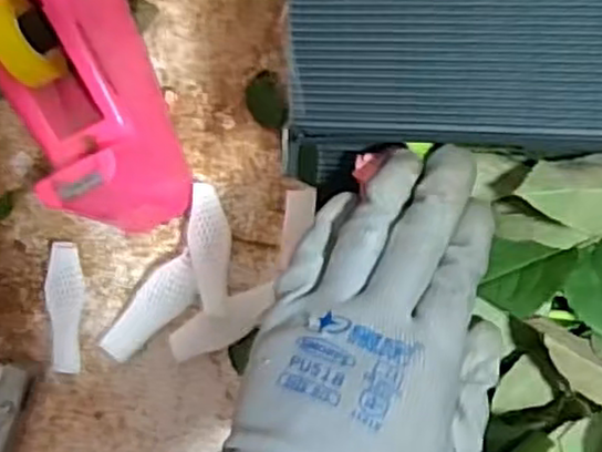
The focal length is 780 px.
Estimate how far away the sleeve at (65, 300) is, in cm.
51.4
